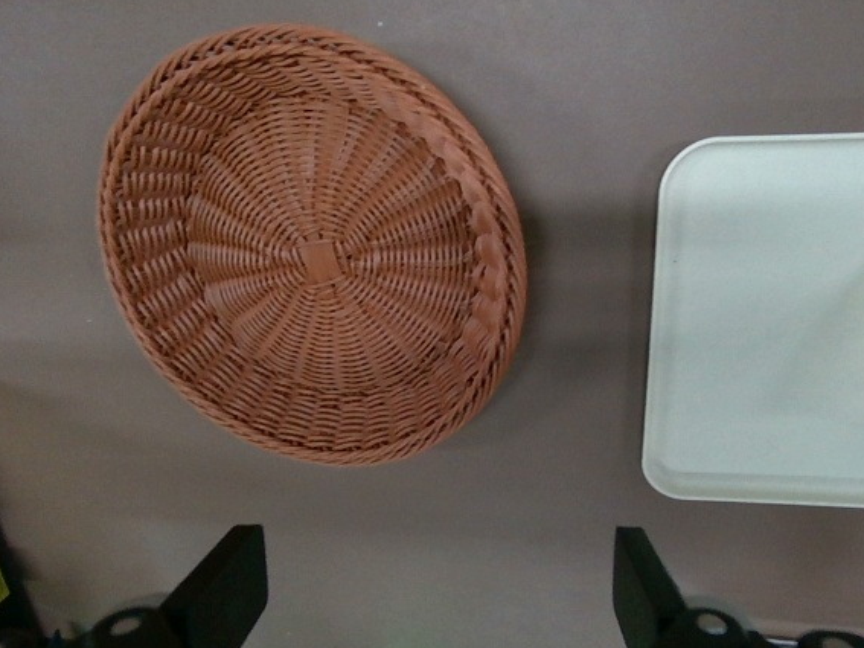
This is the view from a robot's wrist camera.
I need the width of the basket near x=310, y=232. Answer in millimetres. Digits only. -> 286
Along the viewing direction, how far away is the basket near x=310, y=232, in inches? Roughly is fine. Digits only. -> 16
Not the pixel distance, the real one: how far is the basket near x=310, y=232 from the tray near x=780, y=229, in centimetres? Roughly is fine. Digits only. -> 32
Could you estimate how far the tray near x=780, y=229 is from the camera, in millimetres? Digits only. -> 382
